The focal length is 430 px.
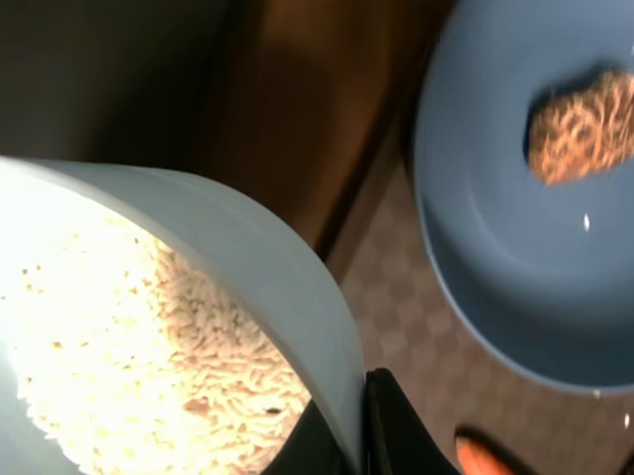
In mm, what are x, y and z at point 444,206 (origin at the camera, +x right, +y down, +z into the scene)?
(58, -14, 189)

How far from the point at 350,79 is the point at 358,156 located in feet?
0.108

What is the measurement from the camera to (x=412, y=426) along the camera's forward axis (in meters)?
0.065

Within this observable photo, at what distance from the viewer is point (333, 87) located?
185 mm

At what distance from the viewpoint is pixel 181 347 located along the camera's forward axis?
0.376 feet

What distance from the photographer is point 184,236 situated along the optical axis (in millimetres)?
68

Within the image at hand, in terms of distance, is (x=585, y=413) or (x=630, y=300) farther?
(x=585, y=413)

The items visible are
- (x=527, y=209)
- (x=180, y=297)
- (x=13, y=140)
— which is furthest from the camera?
(x=527, y=209)

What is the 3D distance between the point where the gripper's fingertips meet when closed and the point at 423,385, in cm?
13.6

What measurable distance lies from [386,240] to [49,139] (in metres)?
0.143

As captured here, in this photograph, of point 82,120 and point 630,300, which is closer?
point 82,120

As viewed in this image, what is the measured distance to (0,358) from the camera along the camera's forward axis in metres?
0.118

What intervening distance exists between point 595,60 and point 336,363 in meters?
0.207

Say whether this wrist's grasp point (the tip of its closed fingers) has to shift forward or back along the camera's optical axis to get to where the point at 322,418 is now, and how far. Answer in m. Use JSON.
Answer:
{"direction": "back", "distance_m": 0.026}

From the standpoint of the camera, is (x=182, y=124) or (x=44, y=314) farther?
(x=182, y=124)

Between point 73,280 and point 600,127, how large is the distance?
8.05 inches

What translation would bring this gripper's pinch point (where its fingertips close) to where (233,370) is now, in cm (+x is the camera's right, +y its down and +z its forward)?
(-3.0, 0.0, 1.7)

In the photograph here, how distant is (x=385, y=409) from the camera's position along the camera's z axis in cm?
7.1

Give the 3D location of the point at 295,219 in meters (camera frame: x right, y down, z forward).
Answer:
(-0.009, -0.008, 0.192)

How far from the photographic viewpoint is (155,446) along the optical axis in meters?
0.117

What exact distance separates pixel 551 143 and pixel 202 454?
0.589ft

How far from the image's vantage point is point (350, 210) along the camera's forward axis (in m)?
0.195

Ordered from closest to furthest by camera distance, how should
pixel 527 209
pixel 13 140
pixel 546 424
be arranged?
pixel 13 140 → pixel 527 209 → pixel 546 424

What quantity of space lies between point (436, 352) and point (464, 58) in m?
0.139

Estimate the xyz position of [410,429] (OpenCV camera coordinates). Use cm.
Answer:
(1.4, 2.9, 6.4)

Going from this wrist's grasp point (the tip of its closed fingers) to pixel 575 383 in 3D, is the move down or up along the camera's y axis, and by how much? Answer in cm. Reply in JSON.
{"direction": "down", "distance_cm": 3.0}

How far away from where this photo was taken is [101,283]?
0.115 m
